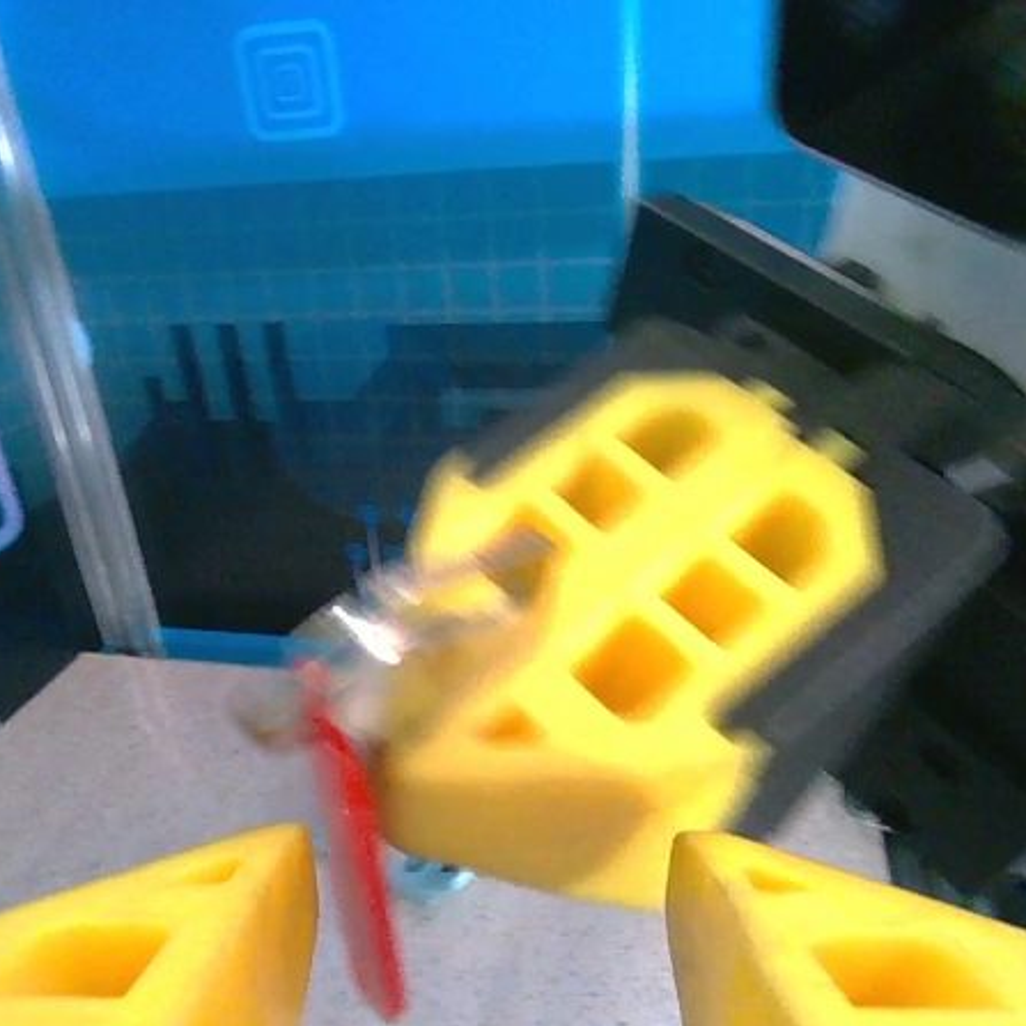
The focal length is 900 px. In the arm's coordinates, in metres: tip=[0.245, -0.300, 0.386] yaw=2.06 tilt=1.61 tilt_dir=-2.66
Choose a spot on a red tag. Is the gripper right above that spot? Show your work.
Red tag: at (347, 793)
Going straight down, the gripper lands at: (489, 877)
Gap right in the picture ≈ -0.012 m
Gap up in the picture ≈ -0.001 m
Picture right, in the arm's axes = (cos(yaw), sin(yaw)) = (cos(2.06), sin(2.06)) = (-0.470, 0.883)
Picture up, in the arm's axes = (-sin(yaw), cos(yaw)) = (-0.883, -0.470)
Move = gap right × picture right + gap up × picture up = -0.012 × (-0.470, 0.883) + (-0.001) × (-0.883, -0.470) = (0.007, -0.010) m
Goal = tip + move = (0.245, -0.300) + (0.007, -0.010) = (0.252, -0.310) m
Distance to move = √(0.007² + (-0.010)²) = 0.012 m
Lined up (within 0.02 m)? 0.012 < 0.02, so yes
